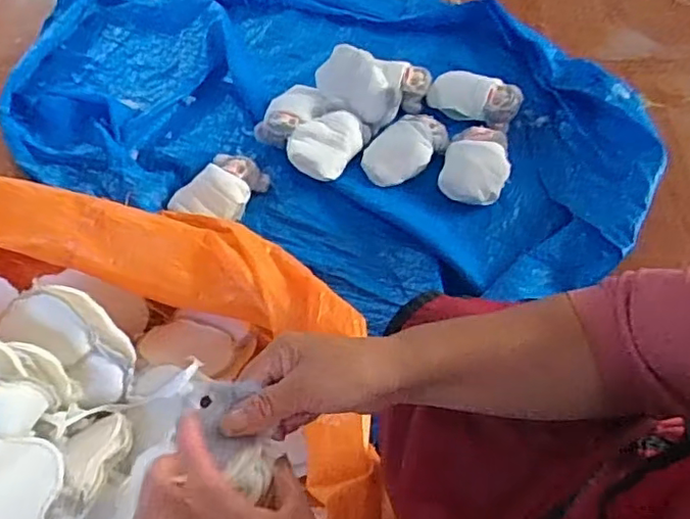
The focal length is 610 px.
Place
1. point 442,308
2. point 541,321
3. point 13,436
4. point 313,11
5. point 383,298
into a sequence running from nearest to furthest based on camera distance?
point 541,321
point 442,308
point 13,436
point 383,298
point 313,11

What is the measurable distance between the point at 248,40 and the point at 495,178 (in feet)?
2.260

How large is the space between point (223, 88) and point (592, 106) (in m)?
0.755

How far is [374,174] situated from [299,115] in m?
0.189

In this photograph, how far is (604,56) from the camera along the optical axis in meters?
1.325

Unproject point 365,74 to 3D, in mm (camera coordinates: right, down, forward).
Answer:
(42, -370, 1216)

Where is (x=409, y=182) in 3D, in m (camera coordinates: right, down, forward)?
(0.120, -0.143, 1.131)

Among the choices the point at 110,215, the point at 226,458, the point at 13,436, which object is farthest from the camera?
the point at 110,215

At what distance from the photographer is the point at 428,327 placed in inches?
17.35

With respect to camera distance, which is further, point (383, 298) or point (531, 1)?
point (531, 1)

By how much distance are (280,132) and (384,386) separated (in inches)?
33.18

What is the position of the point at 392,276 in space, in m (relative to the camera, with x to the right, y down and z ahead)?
(0.078, 0.028, 1.003)

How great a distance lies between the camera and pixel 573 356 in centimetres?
45.1

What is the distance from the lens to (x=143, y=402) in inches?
30.74

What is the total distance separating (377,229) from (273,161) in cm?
26.2

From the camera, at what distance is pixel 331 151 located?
1149 millimetres

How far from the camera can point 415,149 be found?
3.728 ft

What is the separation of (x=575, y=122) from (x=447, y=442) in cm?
89.4

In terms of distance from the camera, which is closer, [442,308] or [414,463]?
[414,463]

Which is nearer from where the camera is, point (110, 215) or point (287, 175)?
point (110, 215)

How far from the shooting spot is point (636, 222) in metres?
0.944

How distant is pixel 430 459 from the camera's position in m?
0.453

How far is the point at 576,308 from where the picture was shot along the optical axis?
0.464m
